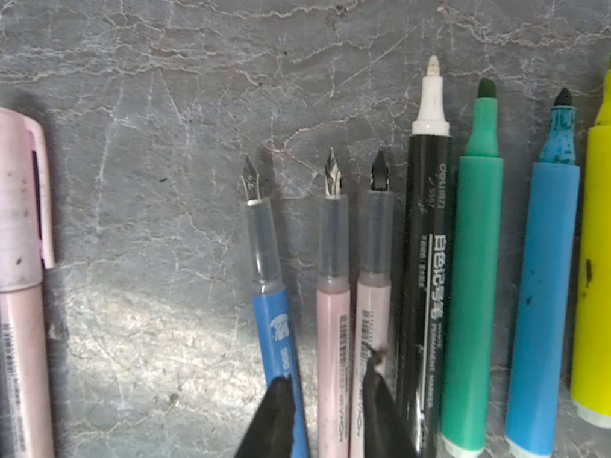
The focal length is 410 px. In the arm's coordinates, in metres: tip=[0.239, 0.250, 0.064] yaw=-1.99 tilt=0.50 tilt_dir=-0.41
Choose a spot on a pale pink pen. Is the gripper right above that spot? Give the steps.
Pale pink pen: pixel (11, 133)
Where the gripper would land: (321, 331)
Offset right in the image ≈ -0.103 m
Offset up in the image ≈ 0.064 m
Image right, in the arm's axes = (cos(yaw), sin(yaw)) = (cos(-1.99), sin(-1.99)) = (-0.407, -0.913)
Image up, in the arm's axes = (-sin(yaw), cos(yaw)) = (0.913, -0.407)
Move = offset right × image right + offset up × image up = -0.103 × (-0.407, -0.913) + 0.064 × (0.913, -0.407) = (0.100, 0.068) m
New position = tip + move = (0.239, 0.250) + (0.100, 0.068) = (0.339, 0.318) m
Distance to move = √(0.100² + 0.068²) = 0.121 m
Lined up (within 0.02 m)? 0.121 ≥ 0.02, so no
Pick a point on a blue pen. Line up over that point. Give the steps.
Blue pen: pixel (533, 401)
Where the gripper would land: (321, 331)
Offset right in the image ≈ 0.071 m
Offset up in the image ≈ -0.022 m
Image right, in the arm's axes = (cos(yaw), sin(yaw)) = (cos(-1.99), sin(-1.99)) = (-0.407, -0.913)
Image up, in the arm's axes = (-sin(yaw), cos(yaw)) = (0.913, -0.407)
Move = offset right × image right + offset up × image up = 0.071 × (-0.407, -0.913) + (-0.022) × (0.913, -0.407) = (-0.049, -0.056) m
New position = tip + move = (0.239, 0.250) + (-0.049, -0.056) = (0.190, 0.194) m
Distance to move = √((-0.049)² + (-0.056)²) = 0.074 m
Lined up before moving (within 0.02 m)? 0.074 ≥ 0.02, so no
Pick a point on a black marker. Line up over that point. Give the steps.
Black marker: pixel (428, 163)
Where the gripper would land: (321, 331)
Offset right in the image ≈ 0.036 m
Offset up in the image ≈ 0.053 m
Image right, in the arm's axes = (cos(yaw), sin(yaw)) = (cos(-1.99), sin(-1.99)) = (-0.407, -0.913)
Image up, in the arm's axes = (-sin(yaw), cos(yaw)) = (0.913, -0.407)
Move = offset right × image right + offset up × image up = 0.036 × (-0.407, -0.913) + 0.053 × (0.913, -0.407) = (0.034, -0.054) m
New position = tip + move = (0.239, 0.250) + (0.034, -0.054) = (0.273, 0.196) m
Distance to move = √(0.034² + (-0.054)²) = 0.064 m
Lined up before moving (within 0.02 m)? 0.064 ≥ 0.02, so no
